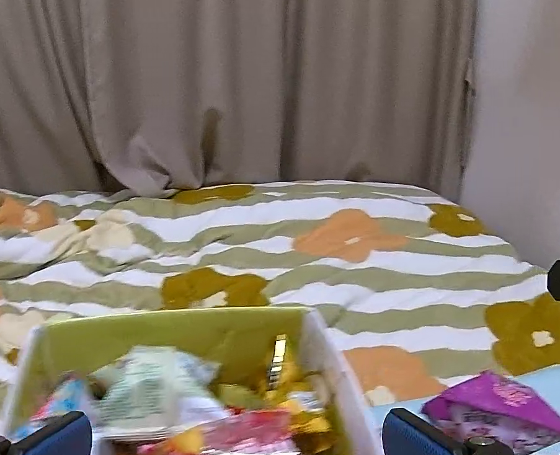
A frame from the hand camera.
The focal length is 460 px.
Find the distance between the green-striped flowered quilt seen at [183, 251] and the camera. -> 1.070 meters
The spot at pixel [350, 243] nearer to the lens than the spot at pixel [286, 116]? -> yes
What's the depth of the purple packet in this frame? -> 0.353 meters
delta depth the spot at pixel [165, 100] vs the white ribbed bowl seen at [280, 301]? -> The camera can't see the white ribbed bowl from here.
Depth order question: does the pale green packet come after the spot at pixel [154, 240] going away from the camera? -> no
